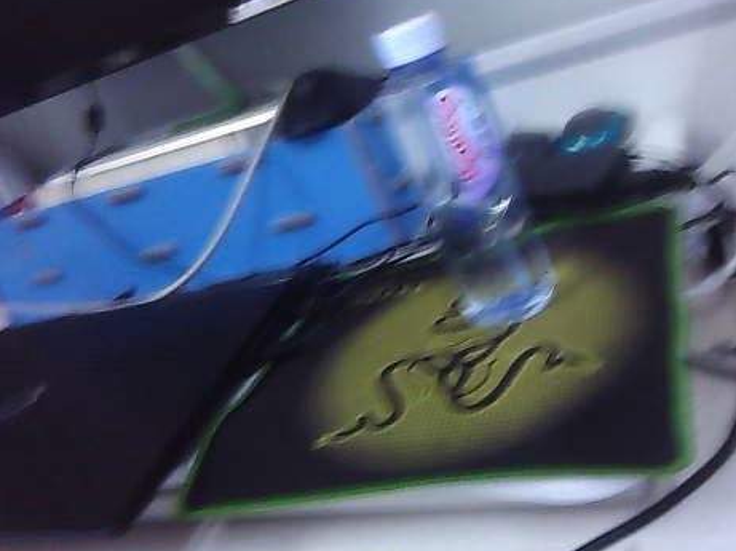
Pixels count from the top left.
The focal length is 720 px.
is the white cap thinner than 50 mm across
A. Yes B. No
A.
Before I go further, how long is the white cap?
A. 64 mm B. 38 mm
B.
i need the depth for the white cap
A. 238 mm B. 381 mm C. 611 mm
B.
